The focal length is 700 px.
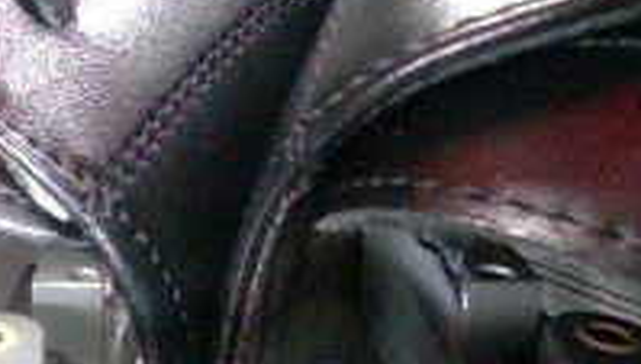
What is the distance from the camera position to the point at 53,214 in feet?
0.256

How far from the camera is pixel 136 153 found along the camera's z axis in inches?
3.89

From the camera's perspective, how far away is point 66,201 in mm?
76

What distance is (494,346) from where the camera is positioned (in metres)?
0.078

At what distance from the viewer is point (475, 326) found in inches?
3.01

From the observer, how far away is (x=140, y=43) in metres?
0.112

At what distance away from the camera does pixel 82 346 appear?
71 mm

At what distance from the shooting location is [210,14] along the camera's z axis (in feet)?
0.395

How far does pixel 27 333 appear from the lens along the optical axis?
0.067 metres
